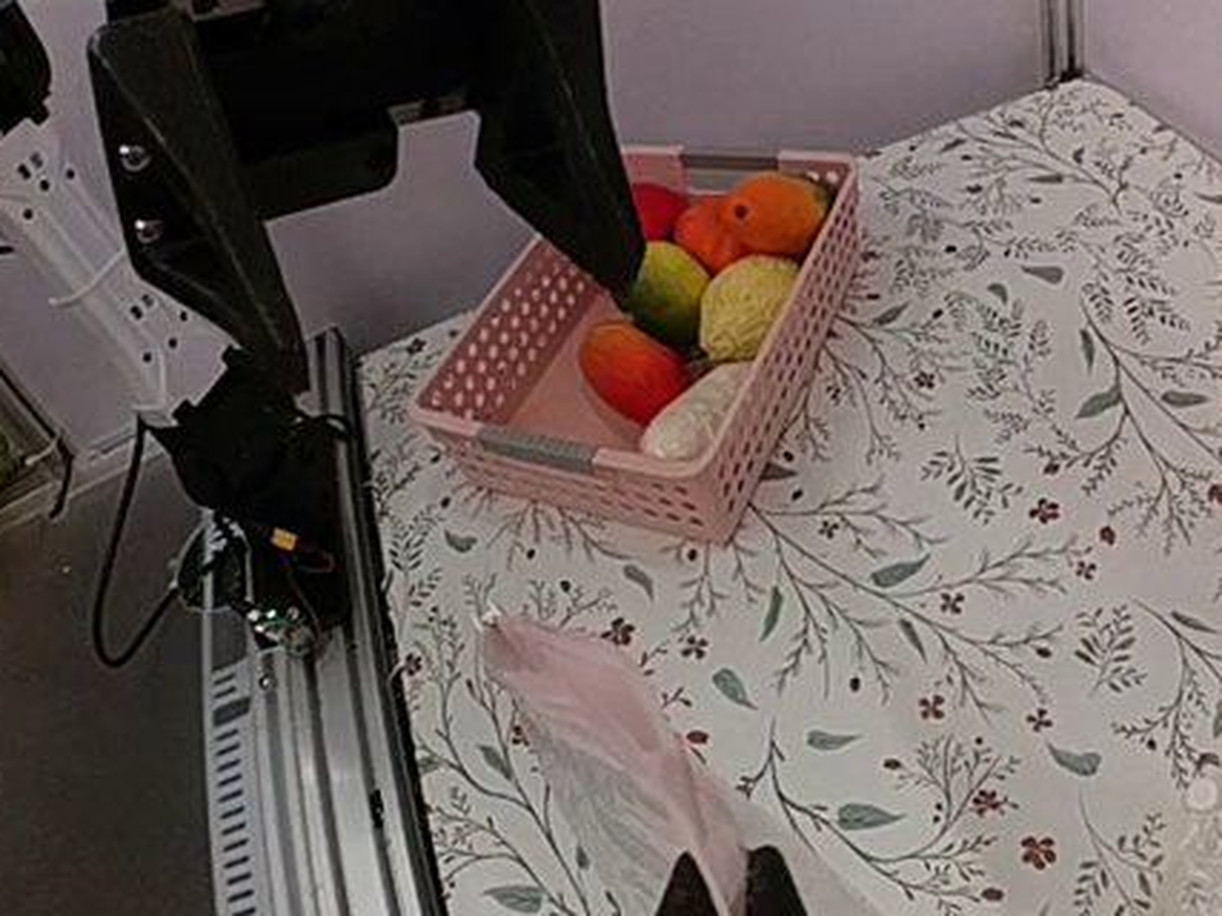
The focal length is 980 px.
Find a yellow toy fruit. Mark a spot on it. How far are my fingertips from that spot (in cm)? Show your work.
Where the fingertips would meet: at (729, 883), depth ≈ 9.3 cm
Yellow toy fruit: at (742, 304), depth ≈ 60.9 cm
Forward = object depth − fingertip depth = 60.9 − 9.3 = 51.6 cm
Right of the fingertips ≈ 1.5 cm
Down from the fingertips ≈ -10.2 cm
Total distance = √(forward² + right² + down²) = √(51.6² + 1.5² + (-10.2)²) = 52.6 cm
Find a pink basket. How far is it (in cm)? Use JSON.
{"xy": [493, 373], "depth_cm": 64.8}
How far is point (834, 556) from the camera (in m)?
0.540
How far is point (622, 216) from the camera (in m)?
0.193
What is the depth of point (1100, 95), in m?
0.818
